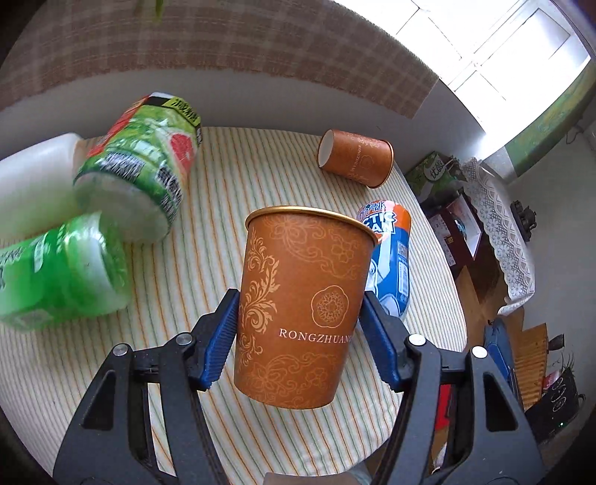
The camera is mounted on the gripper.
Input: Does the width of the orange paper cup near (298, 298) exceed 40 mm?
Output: Yes
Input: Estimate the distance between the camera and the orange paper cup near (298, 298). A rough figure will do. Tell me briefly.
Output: Roughly 85 mm from the viewpoint.
